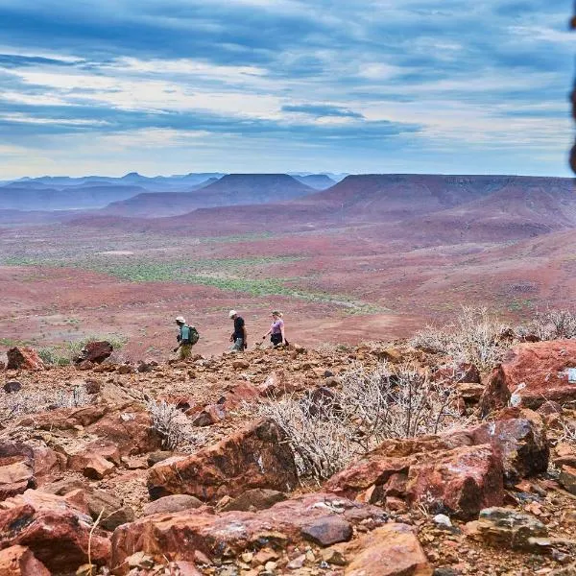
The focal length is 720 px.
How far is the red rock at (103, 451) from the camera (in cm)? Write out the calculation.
Endpoints: (86, 446), (120, 462)
Real span ≈ 31.0 cm
Span in pixels = sqrt((120 - 86)^2 + (462 - 446)^2) = 38 px
Depth = focal length * real span / span in pixels = 720 * 31.0 / 38 = 587.4 cm
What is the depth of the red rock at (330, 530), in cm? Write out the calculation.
Endpoints: (303, 536), (350, 523)
Real span ≈ 20.4 cm
Span in pixels = sqrt((350 - 303)^2 + (536 - 523)^2) = 49 px
Depth = focal length * real span / span in pixels = 720 * 20.4 / 49 = 299.8 cm
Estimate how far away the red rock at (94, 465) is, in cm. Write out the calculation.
Endpoints: (71, 455), (109, 474)
Real span ≈ 32.9 cm
Span in pixels = sqrt((109 - 71)^2 + (474 - 455)^2) = 42 px
Depth = focal length * real span / span in pixels = 720 * 32.9 / 42 = 564.0 cm
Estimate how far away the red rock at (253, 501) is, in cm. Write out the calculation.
Endpoints: (224, 505), (287, 498)
Real span ≈ 32.7 cm
Span in pixels = sqrt((287 - 224)^2 + (505 - 498)^2) = 63 px
Depth = focal length * real span / span in pixels = 720 * 32.7 / 63 = 373.7 cm
